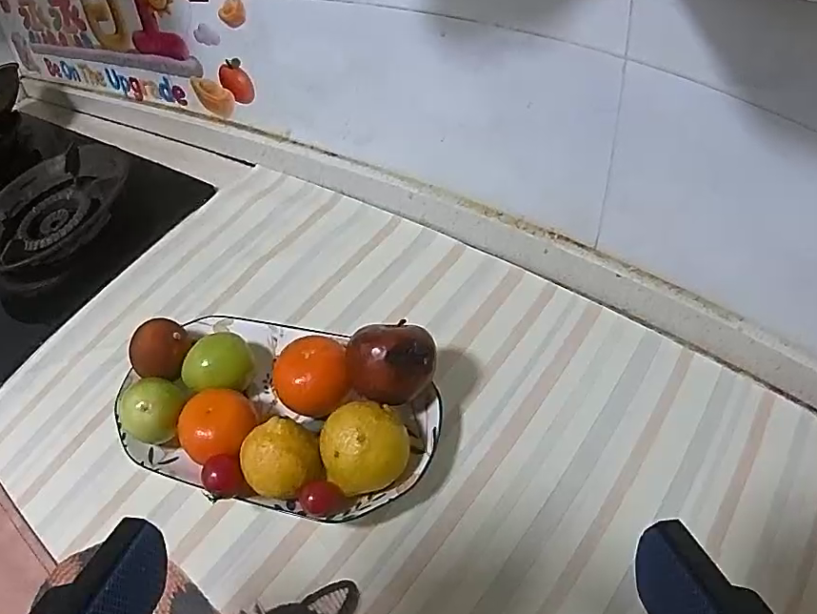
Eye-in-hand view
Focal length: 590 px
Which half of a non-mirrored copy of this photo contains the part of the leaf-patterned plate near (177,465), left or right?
left
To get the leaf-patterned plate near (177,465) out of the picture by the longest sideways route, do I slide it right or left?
right
